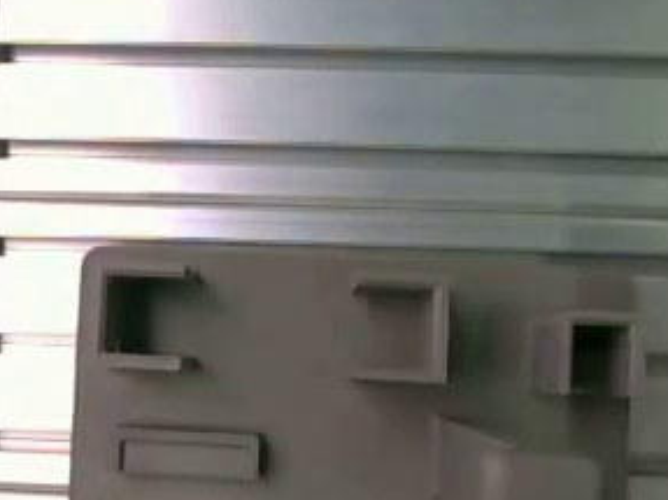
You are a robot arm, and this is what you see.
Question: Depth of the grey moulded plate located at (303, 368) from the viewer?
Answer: 36 centimetres

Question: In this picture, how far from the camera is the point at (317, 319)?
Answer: 36 centimetres

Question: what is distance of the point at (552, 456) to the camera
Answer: 23 centimetres

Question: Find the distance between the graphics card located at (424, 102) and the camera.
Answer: not in the image

